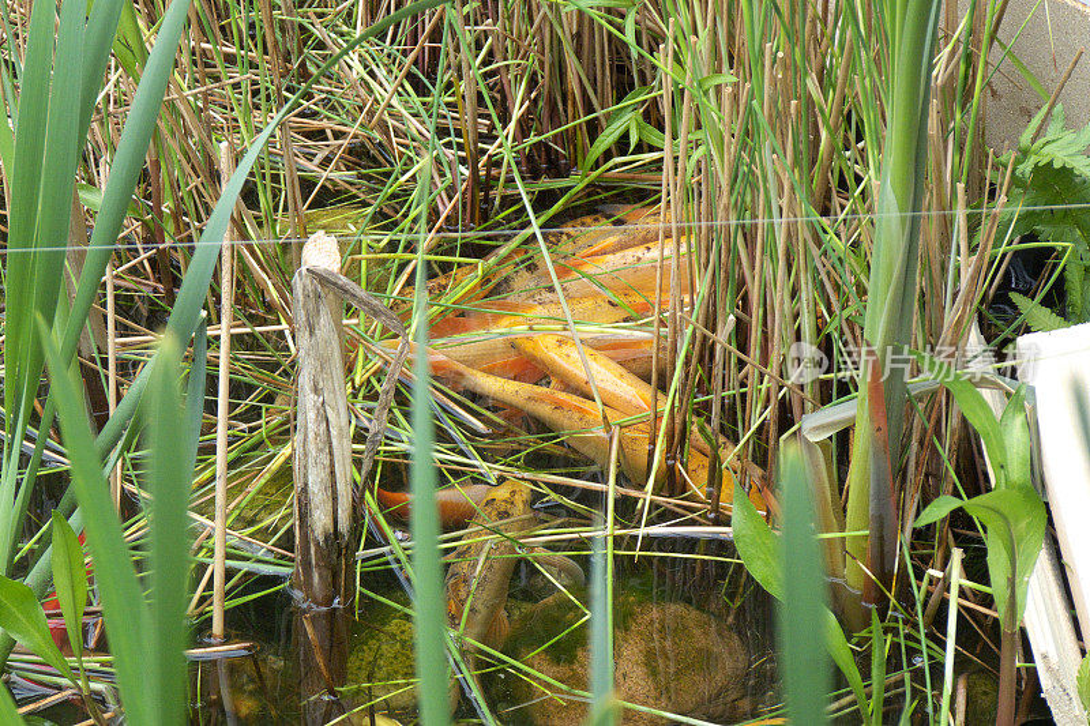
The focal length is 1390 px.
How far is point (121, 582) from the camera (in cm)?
85.5
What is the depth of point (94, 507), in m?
0.841
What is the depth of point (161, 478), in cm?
80.9
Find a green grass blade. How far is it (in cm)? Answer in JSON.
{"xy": [168, 534], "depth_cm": 81.9}
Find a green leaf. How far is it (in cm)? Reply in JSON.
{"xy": [105, 544], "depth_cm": 84.6}
